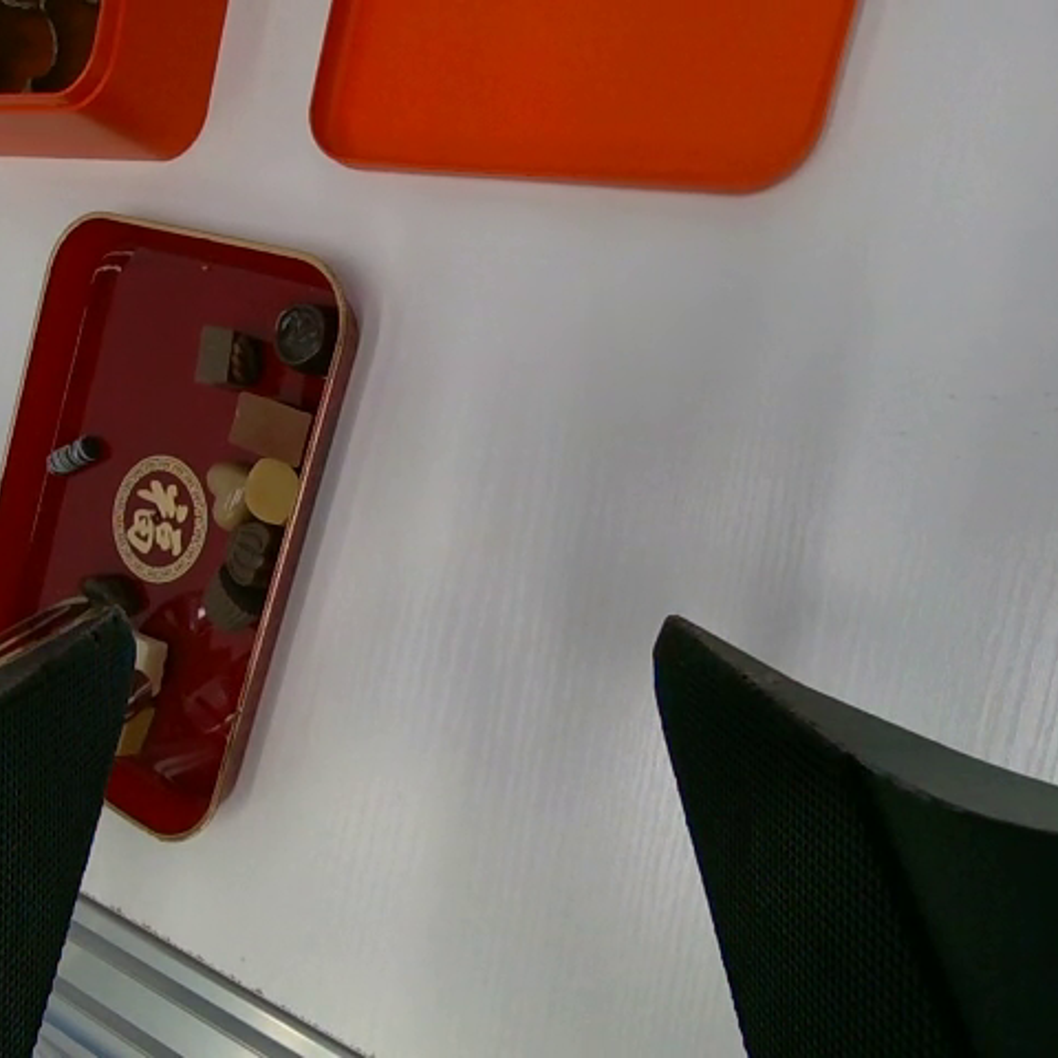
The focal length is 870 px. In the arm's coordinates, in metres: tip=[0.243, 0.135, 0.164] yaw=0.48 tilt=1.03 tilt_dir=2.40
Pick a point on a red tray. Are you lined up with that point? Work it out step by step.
Red tray: pixel (131, 296)
Spot straight below the gripper: (624, 610)
Gap right in the image ≈ -0.220 m
Gap up in the image ≈ 0.135 m
Image right, in the arm's axes = (cos(yaw), sin(yaw)) = (cos(0.48), sin(0.48)) = (0.887, 0.462)
Image up, in the arm's axes = (-sin(yaw), cos(yaw)) = (-0.462, 0.887)
Move = gap right × image right + gap up × image up = -0.220 × (0.887, 0.462) + 0.135 × (-0.462, 0.887) = (-0.258, 0.018) m
Goal = tip + move = (0.243, 0.135) + (-0.258, 0.018) = (-0.015, 0.153) m
Distance to move = √((-0.258)² + 0.018²) = 0.259 m
Lined up (within 0.02 m)? 0.259 ≥ 0.02, so no
